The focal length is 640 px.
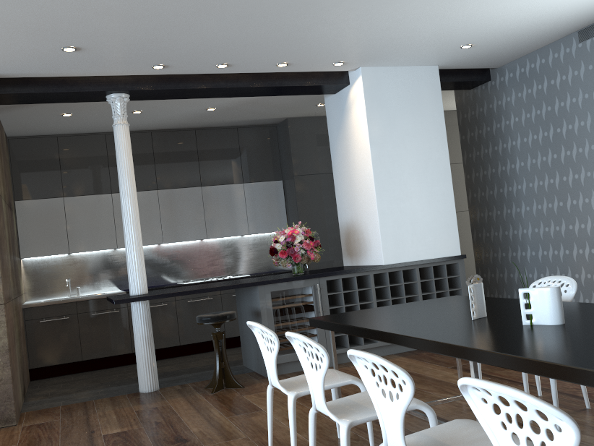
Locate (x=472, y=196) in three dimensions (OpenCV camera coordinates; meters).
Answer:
(2.19, -0.33, 8.12)

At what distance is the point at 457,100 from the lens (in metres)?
8.22

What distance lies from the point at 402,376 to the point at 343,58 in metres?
4.66

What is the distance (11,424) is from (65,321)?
94.8 inches

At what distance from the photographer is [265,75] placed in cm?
661

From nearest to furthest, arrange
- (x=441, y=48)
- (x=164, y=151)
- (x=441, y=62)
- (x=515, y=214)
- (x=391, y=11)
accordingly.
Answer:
(x=391, y=11) < (x=441, y=48) < (x=441, y=62) < (x=515, y=214) < (x=164, y=151)

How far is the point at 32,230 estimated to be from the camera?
312 inches

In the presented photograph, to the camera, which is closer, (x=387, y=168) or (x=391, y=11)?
(x=391, y=11)

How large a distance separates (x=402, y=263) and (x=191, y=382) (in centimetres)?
247

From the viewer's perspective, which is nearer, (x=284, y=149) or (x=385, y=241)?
(x=385, y=241)

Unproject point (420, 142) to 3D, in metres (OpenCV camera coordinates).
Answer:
(1.31, -0.86, 6.86)

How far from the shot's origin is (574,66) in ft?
21.0

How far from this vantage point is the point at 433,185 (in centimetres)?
688

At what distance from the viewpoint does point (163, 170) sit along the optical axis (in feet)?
28.1

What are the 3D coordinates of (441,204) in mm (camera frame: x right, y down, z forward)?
(1544, -200, 6897)

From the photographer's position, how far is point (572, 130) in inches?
256

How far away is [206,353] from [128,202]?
2.73m

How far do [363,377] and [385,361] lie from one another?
0.35 meters

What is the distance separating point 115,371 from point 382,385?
227 inches

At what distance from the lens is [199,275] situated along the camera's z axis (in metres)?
8.99

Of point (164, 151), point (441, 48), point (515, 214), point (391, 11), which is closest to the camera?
point (391, 11)

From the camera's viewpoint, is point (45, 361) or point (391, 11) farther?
point (45, 361)

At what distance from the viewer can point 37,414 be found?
18.4 feet
